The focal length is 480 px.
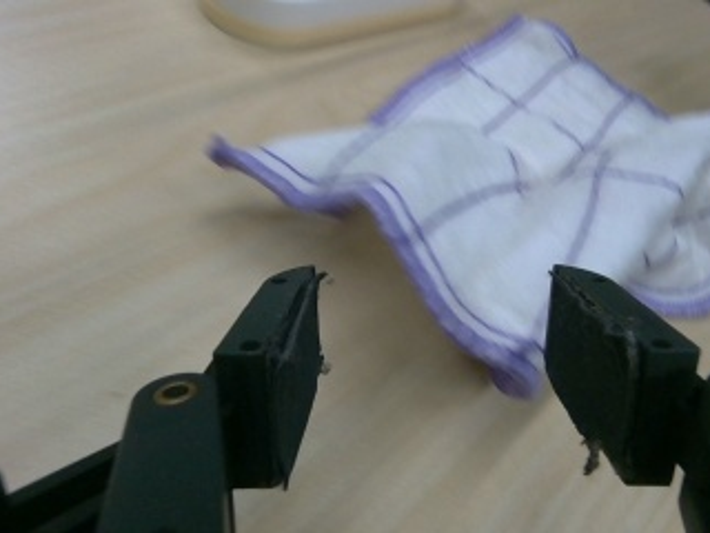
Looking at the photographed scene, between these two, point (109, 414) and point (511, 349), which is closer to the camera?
point (109, 414)

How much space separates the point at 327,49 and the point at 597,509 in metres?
0.231

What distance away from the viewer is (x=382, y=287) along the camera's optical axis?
174 millimetres

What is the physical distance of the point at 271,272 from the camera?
0.168 m

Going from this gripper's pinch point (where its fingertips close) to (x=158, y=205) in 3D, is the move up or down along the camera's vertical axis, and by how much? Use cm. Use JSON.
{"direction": "up", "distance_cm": 2.9}

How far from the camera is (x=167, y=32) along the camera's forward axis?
0.226 meters

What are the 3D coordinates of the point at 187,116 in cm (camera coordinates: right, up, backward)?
(-6.7, 6.0, -19.9)

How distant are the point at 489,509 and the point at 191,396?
0.356 ft

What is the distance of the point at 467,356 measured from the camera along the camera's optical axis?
166 mm

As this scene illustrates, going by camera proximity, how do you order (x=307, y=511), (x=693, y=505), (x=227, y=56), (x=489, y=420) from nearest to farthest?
(x=693, y=505)
(x=307, y=511)
(x=489, y=420)
(x=227, y=56)

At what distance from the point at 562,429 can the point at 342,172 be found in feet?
0.385

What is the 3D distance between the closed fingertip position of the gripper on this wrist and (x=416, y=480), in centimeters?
6.1

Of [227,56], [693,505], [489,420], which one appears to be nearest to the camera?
[693,505]

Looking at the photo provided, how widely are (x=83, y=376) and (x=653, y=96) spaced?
1.155 ft

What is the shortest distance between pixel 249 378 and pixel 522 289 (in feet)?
0.408

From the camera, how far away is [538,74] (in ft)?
0.926

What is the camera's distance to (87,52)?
20.7 cm

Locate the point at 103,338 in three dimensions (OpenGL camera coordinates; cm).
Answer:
(-7.1, -2.1, -14.4)

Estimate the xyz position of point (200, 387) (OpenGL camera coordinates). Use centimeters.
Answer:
(-2.1, -1.7, -6.9)

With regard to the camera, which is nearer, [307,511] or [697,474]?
[697,474]

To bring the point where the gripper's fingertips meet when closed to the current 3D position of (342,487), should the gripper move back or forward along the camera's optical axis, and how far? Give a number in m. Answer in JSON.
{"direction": "forward", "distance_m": 0.022}

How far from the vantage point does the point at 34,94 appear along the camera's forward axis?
0.188 metres

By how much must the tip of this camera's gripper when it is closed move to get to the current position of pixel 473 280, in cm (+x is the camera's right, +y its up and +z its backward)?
(2.2, 0.2, -5.5)

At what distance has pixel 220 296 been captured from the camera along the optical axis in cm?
15.9

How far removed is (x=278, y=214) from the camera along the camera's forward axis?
18.2 centimetres

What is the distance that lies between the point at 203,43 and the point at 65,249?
4.81 inches

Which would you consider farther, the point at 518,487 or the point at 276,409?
the point at 518,487
